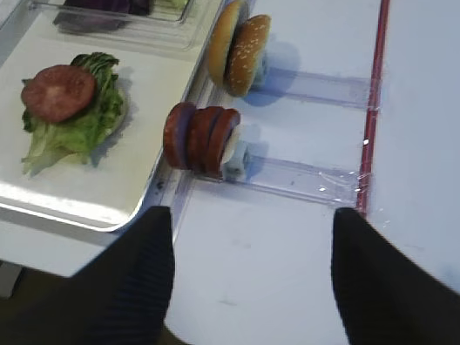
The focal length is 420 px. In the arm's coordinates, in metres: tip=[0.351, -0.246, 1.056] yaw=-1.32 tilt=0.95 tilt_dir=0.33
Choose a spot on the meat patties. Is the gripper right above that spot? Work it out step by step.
Meat patties: pixel (201, 137)
Spot straight below the gripper: (287, 339)
Offset right in the picture ≈ -0.065 m
Offset up in the picture ≈ 0.150 m
Picture right, in the arm's axes = (cos(yaw), sin(yaw)) = (cos(-1.32), sin(-1.32)) = (0.248, -0.969)
Picture up, in the arm's axes = (-sin(yaw), cos(yaw)) = (0.969, 0.248)
Move = offset right * picture right + offset up * picture up = -0.065 * (0.248, -0.969) + 0.150 * (0.969, 0.248) = (0.129, 0.100) m
Target = tip + move = (0.351, -0.246) + (0.129, 0.100) = (0.480, -0.146) m
Length of the move = sqrt(0.129^2 + 0.100^2) = 0.163 m
Lined up (within 0.02 m)? 0.163 >= 0.02, so no
